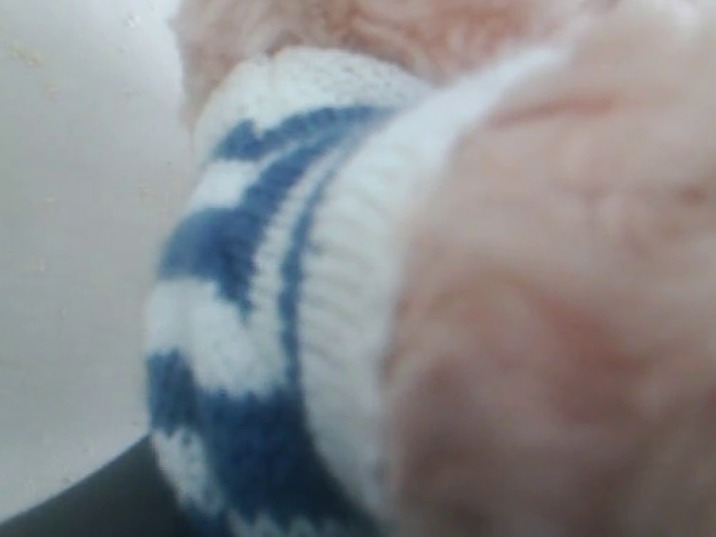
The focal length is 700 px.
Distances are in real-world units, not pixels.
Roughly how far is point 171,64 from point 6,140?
0.266 feet

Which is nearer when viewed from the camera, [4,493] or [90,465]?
[4,493]

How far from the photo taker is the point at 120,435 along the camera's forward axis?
0.20m

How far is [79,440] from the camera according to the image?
18.9 centimetres

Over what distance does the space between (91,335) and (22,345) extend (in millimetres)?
24

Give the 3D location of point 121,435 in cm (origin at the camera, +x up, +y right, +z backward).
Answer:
(-4.8, -6.8, -20.4)

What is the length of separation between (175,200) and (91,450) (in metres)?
0.09

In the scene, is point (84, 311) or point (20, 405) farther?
point (84, 311)

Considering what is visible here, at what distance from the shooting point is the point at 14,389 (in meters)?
0.17

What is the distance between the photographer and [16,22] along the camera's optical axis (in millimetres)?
180

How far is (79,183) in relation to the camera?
0.643ft

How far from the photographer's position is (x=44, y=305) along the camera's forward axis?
0.595 feet

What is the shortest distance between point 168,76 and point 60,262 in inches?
3.34

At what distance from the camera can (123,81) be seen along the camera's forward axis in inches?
8.55

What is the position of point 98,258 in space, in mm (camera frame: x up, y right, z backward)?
(3, -74, -201)

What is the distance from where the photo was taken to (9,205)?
0.568 feet

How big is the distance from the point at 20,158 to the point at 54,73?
2.9 cm

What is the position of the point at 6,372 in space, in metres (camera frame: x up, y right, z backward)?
(-0.024, -0.083, -0.169)

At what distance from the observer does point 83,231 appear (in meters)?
0.20

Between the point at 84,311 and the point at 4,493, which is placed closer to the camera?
the point at 4,493

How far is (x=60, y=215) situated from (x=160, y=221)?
43 millimetres
